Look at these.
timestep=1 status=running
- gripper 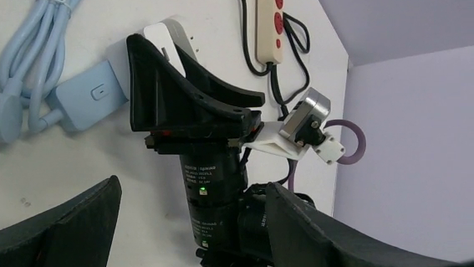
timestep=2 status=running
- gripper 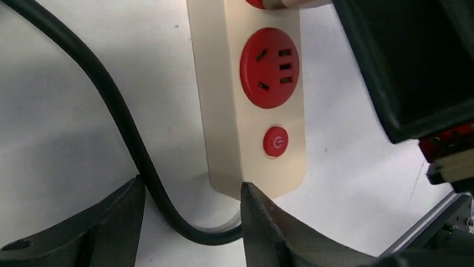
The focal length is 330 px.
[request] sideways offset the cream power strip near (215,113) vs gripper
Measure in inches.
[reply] Approximately 0.4 in right.
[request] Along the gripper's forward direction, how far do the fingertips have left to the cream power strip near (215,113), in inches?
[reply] Approximately 1.4 in.
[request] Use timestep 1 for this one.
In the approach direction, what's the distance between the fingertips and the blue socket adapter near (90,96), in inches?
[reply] 5.4 in more.
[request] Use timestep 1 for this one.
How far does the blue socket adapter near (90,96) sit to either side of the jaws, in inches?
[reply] About 3.9 in left.
